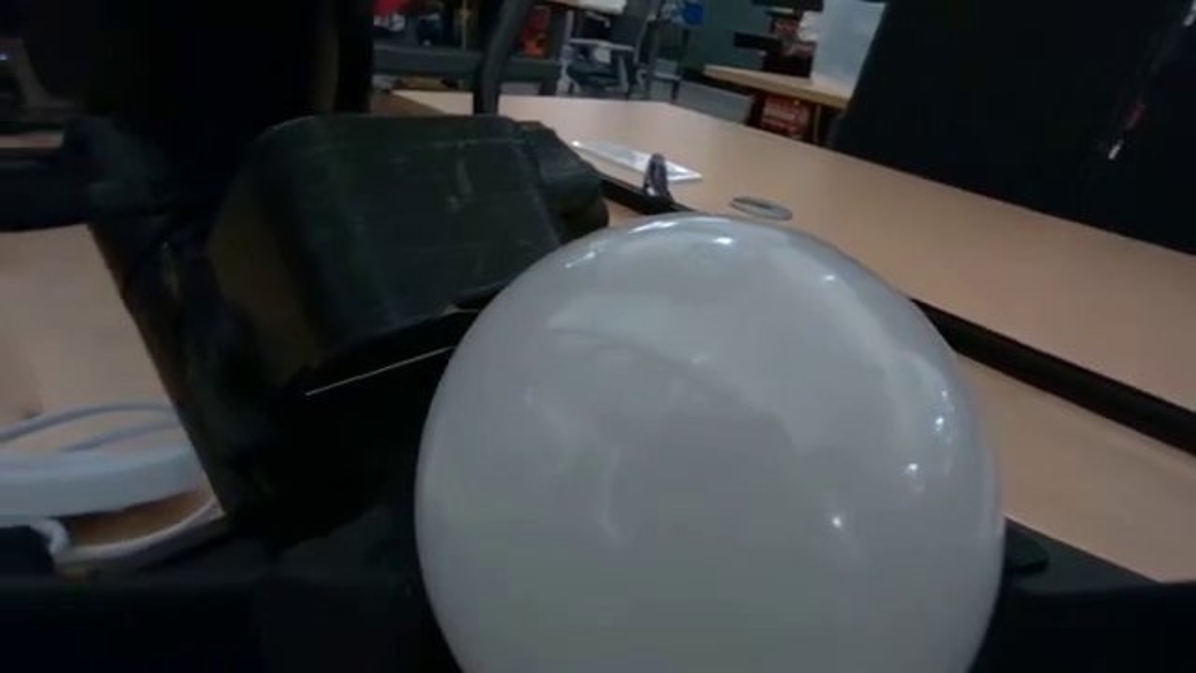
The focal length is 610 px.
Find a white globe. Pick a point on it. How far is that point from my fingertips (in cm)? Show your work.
Where the fingertips would meet: at (659, 444), depth: about 10.9 cm
White globe: at (707, 507), depth: about 5.7 cm
Ahead = object depth - fingertip depth = 5.7 - 10.9 = -5.2 cm
Right of the fingertips: about -0.1 cm
Down from the fingertips: about -0.3 cm
Distance = sqrt(ahead^2 + right^2 + down^2) = sqrt((-5.2)^2 + (-0.1)^2 + (-0.3)^2) = 5.2 cm
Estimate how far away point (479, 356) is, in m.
0.069
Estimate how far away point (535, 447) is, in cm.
6.1
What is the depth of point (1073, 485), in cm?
31.3
